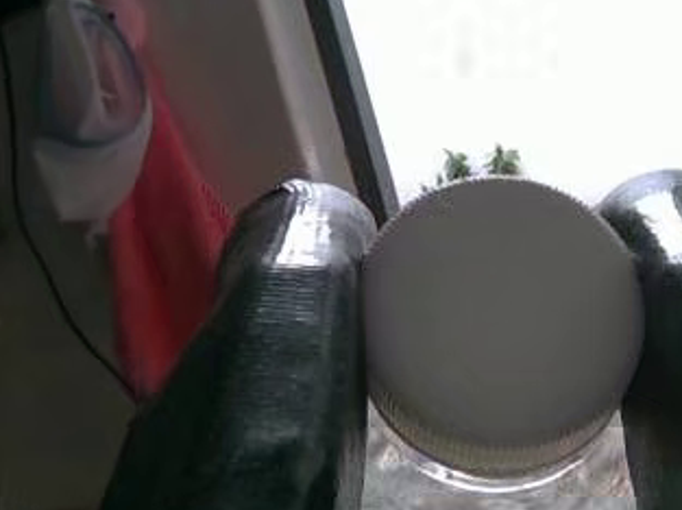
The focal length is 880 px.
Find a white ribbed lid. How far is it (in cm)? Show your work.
Pixel: (502, 297)
Edge pixels: (494, 177), (513, 475)
Apparent size = √((513 - 494)² + (475 - 177)²) = 299 px
Real size ≈ 2.9 cm
Depth = focal length · real size / apparent size = 880 · 2.9 / 299 = 8.5 cm
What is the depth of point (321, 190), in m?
0.10
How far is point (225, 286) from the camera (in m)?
0.08
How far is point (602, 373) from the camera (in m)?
0.08
